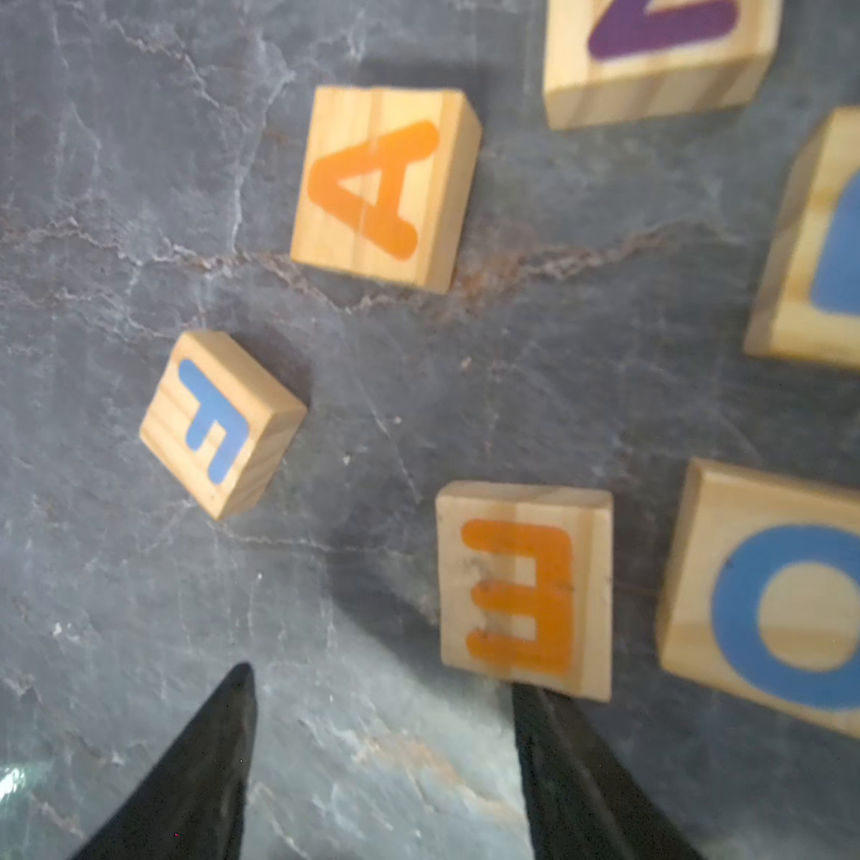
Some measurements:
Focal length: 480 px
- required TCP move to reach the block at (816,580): right 6 centimetres, up 4 centimetres, back 1 centimetre
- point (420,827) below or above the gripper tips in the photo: below
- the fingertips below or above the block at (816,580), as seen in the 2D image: below
